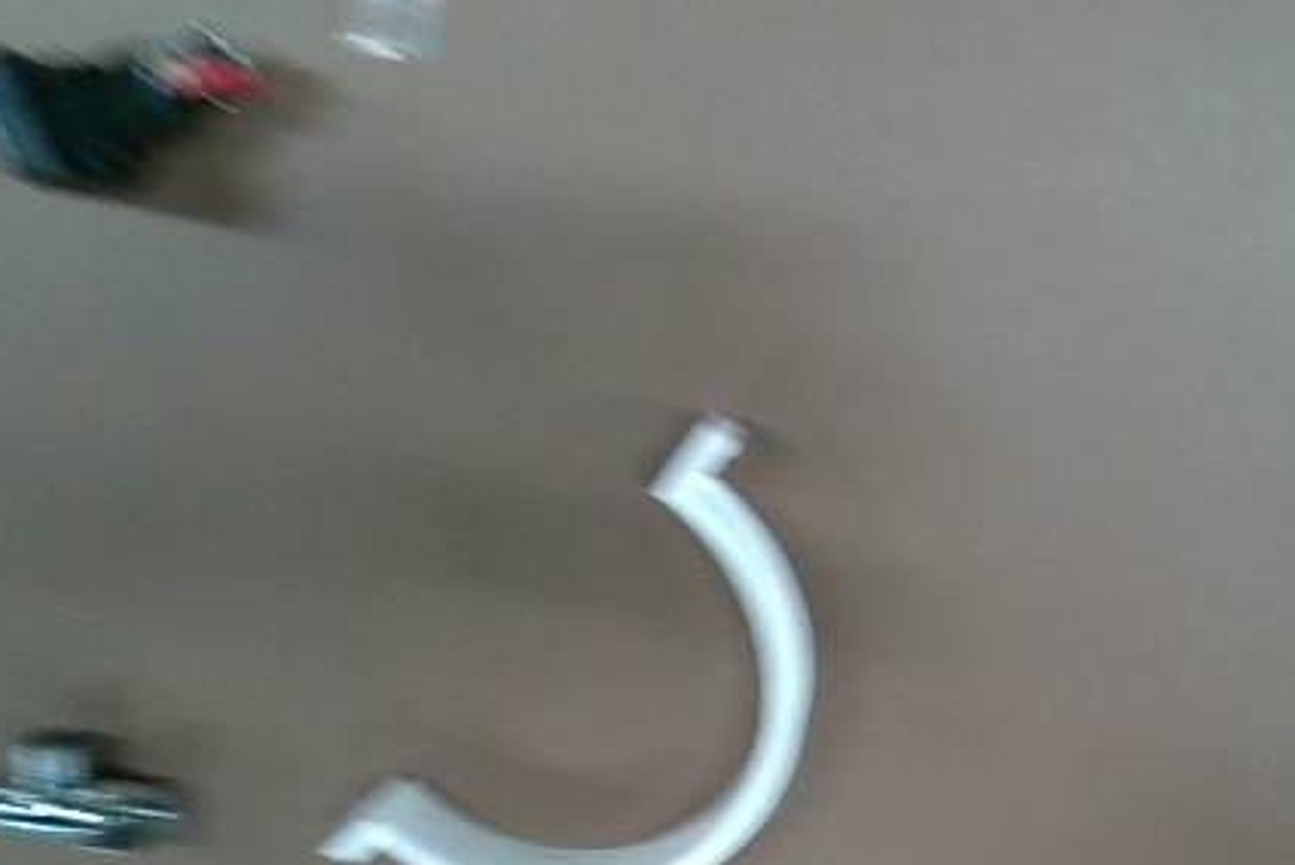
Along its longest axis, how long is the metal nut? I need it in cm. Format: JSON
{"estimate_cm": 7}
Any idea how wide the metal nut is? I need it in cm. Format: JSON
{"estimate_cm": 4}
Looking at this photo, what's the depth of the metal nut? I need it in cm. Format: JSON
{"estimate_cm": 40}
